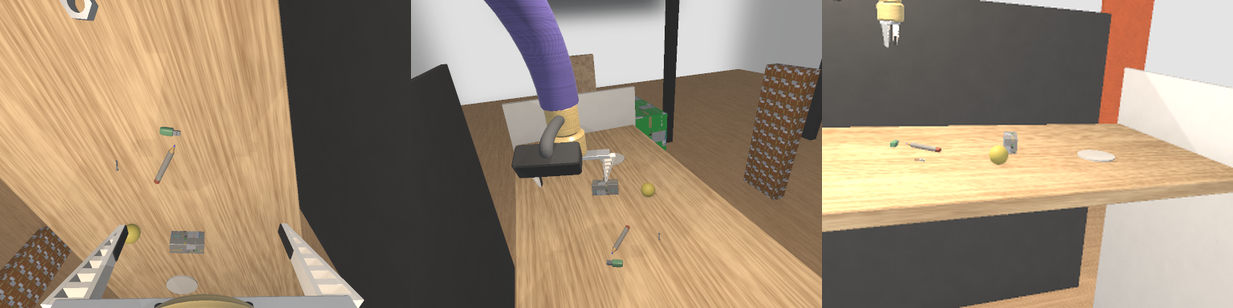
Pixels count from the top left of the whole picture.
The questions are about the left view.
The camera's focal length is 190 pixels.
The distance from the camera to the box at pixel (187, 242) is 0.413 meters.
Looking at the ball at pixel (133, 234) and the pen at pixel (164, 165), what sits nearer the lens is the pen.
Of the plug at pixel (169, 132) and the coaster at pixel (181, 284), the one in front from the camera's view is the plug.
